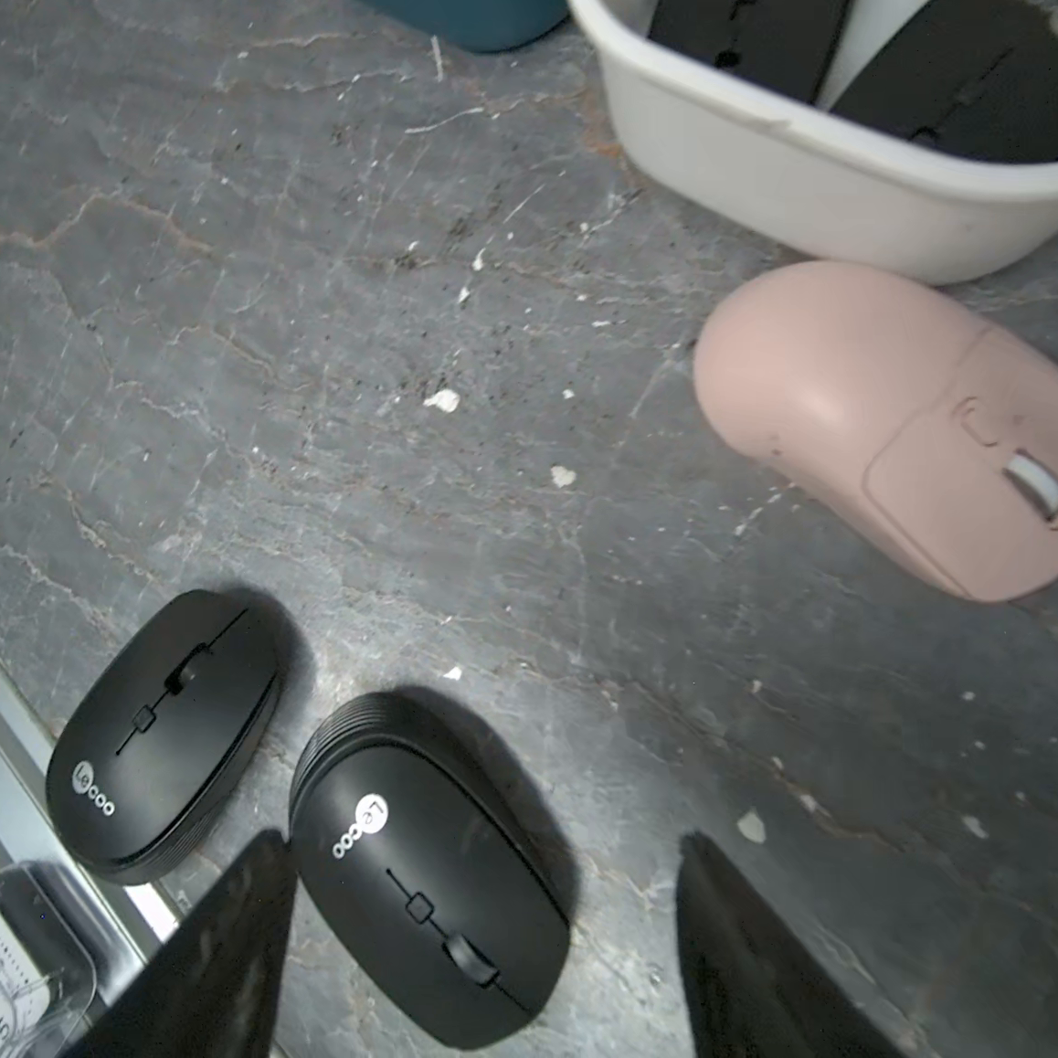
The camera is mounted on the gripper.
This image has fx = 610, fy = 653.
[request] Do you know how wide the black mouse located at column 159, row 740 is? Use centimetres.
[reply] Side to side, the width of the black mouse located at column 159, row 740 is about 5.9cm.
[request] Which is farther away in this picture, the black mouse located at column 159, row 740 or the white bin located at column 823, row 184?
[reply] Comparing the white bin located at column 823, row 184 and the black mouse located at column 159, row 740, the more distant object is the black mouse.
